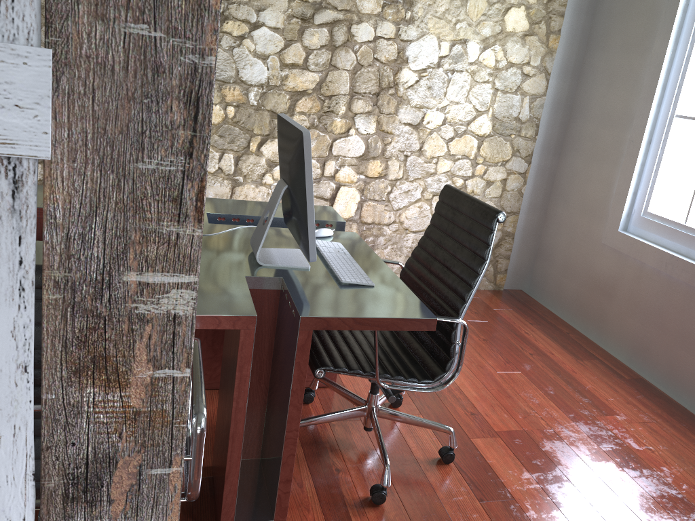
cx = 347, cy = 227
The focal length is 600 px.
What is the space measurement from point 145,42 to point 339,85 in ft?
10.0

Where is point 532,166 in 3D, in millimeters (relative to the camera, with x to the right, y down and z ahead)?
(1289, -421, 4188)

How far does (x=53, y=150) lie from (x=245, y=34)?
2.93m

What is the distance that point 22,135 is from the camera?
652 millimetres

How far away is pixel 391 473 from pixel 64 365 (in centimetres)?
173

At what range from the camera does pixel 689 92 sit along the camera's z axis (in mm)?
3520

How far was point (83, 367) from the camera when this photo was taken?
29.4 inches

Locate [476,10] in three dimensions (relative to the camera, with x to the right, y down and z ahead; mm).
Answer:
(803, -1344, 3732)

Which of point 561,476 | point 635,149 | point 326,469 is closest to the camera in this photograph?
point 326,469

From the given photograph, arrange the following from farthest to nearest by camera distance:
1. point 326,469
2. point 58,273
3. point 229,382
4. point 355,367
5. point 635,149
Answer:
point 635,149 → point 326,469 → point 355,367 → point 229,382 → point 58,273

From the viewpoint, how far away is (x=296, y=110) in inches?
142

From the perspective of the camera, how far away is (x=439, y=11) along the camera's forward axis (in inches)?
144

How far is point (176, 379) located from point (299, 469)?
5.07 feet

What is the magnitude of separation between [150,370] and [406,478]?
1.68 m

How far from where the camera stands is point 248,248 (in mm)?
2176

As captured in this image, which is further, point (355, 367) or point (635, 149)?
point (635, 149)

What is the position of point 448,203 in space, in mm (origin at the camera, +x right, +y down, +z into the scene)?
(389, -89, 2320)

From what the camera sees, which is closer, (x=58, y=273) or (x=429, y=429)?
(x=58, y=273)

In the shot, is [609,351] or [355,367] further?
[609,351]

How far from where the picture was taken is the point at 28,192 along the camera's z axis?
679mm

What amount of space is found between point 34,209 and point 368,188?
10.7 feet

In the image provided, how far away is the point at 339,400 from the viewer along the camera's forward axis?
8.69 ft

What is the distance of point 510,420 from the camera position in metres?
2.69
